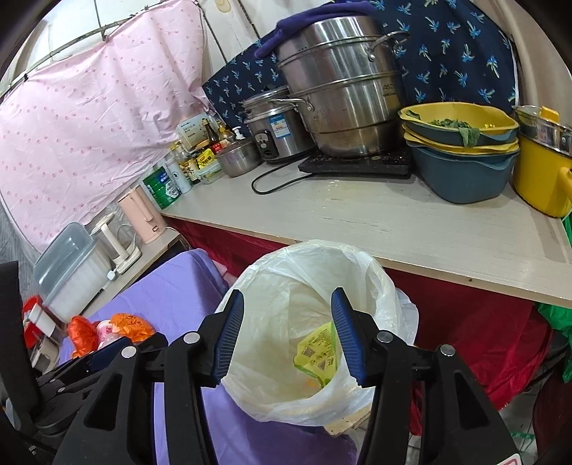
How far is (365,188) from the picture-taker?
1.401 feet

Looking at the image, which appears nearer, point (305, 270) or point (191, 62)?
point (305, 270)

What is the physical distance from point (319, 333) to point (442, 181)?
34.2cm

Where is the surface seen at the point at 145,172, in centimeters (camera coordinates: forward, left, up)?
(94.0, 74.0, 35.0)

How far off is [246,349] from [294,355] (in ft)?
0.458

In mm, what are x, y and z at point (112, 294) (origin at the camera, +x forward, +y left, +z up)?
(623, 658, -203)

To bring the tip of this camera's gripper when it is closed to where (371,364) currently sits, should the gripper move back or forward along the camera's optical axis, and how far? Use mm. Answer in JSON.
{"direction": "back", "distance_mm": 62}

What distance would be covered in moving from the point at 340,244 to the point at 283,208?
0.678 feet

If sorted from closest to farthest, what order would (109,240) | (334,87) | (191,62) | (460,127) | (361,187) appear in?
(460,127) → (334,87) → (361,187) → (109,240) → (191,62)

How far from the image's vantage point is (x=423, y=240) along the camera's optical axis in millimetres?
269

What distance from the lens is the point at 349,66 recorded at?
1.042ft

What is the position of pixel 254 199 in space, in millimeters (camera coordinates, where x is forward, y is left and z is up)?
(587, 91, 110)

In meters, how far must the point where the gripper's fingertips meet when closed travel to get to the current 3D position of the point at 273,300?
0.267

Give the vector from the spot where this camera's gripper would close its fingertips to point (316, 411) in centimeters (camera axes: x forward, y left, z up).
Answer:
(3.7, -2.7, -12.9)

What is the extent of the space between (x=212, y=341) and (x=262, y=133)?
703mm

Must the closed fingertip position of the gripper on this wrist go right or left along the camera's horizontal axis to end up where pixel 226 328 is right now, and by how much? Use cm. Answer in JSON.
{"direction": "left", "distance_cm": 2.7}

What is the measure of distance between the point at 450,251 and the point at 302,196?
0.335m

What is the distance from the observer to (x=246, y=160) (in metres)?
0.801

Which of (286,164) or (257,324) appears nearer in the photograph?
(257,324)

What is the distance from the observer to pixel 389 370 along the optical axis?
2.34 inches

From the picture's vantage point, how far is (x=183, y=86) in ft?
2.964

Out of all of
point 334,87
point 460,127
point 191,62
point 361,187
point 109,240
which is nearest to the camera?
point 460,127

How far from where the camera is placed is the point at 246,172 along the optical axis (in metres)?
0.827

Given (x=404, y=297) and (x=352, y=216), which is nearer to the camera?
(x=404, y=297)

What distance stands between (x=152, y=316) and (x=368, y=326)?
48.0 cm

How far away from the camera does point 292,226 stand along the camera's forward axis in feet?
1.354

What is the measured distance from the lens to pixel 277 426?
236 millimetres
